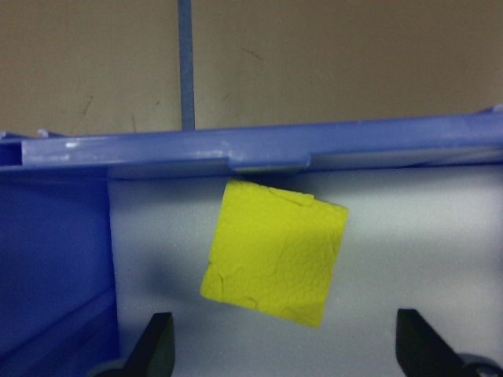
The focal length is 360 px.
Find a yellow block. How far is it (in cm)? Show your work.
Location: (275, 250)
Edge pixels: (213, 236), (333, 266)
Apparent size = √((333 - 213)² + (266 - 236)²) = 124 px
True size ≈ 5.9 cm
Distance from the camera = focal length × true size / apparent size = 360 × 5.9 / 124 = 17.1 cm
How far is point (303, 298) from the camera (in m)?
0.17
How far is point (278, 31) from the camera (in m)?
0.26
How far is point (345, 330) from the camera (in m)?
0.23
